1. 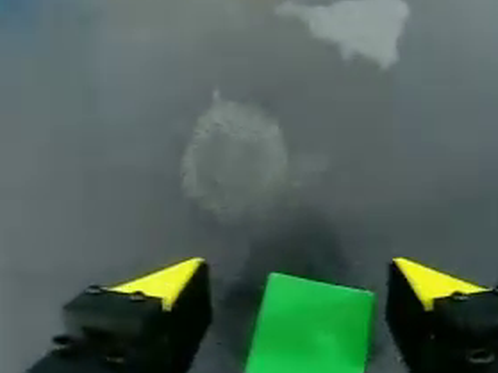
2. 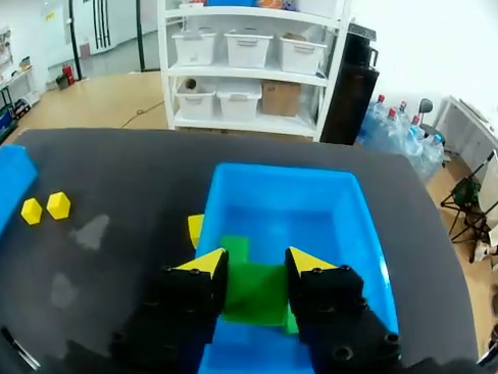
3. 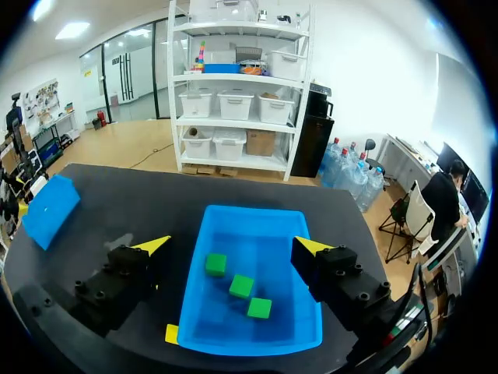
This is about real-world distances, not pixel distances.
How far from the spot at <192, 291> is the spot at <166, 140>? 246.0cm
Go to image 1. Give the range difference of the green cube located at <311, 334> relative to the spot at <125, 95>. -7.2cm
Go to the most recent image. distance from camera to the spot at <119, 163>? 174.5cm
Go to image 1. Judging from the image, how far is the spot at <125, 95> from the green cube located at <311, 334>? 12.6cm
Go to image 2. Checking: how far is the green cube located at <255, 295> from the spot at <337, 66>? 142.4cm
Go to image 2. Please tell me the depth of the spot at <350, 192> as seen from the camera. 23.9cm
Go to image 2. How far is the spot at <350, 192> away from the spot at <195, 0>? 143.8cm
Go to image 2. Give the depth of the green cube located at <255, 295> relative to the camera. 10.0cm
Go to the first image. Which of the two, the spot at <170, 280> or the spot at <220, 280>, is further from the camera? The spot at <220, 280>
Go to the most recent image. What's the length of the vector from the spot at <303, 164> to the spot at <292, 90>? 79.9cm
